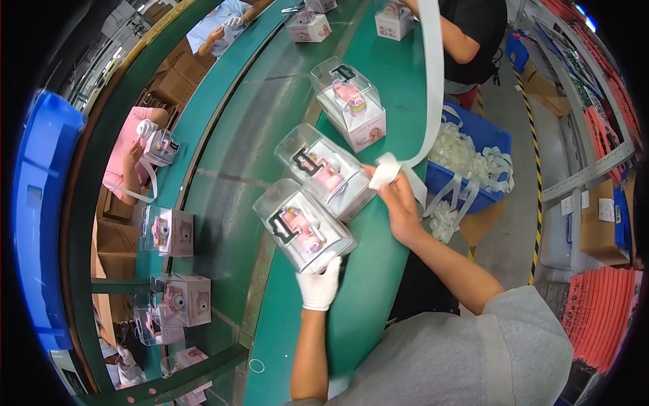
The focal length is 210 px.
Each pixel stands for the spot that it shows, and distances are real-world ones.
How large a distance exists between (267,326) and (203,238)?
0.340 metres

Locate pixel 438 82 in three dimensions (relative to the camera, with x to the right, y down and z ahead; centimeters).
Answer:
(20.1, -24.2, 29.8)

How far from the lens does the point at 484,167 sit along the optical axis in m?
0.902

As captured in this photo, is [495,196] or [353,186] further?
[495,196]

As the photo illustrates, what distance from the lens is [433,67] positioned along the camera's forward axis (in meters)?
0.276

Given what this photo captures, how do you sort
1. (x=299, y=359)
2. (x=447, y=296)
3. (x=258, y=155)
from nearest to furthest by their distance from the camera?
(x=299, y=359), (x=447, y=296), (x=258, y=155)

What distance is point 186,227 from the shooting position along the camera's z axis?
56.8 centimetres

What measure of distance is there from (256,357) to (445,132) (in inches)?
51.42

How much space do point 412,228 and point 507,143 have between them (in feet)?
3.239

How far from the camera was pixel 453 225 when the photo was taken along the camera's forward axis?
3.336 feet

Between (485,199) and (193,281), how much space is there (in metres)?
1.190

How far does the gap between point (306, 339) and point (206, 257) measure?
0.408 meters

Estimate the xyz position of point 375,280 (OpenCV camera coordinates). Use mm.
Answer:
(94, 148, 425)

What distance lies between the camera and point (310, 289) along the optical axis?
39.0 cm

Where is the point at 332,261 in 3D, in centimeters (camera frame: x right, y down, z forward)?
(0.2, 9.2, 37.1)

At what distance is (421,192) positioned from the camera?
1.383 feet

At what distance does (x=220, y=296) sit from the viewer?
1.714 ft

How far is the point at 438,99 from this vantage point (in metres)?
0.329

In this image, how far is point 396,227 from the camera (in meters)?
0.332

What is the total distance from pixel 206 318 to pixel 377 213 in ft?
1.914

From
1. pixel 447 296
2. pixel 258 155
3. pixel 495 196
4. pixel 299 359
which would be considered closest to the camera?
pixel 299 359

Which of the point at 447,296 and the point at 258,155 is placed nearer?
the point at 447,296
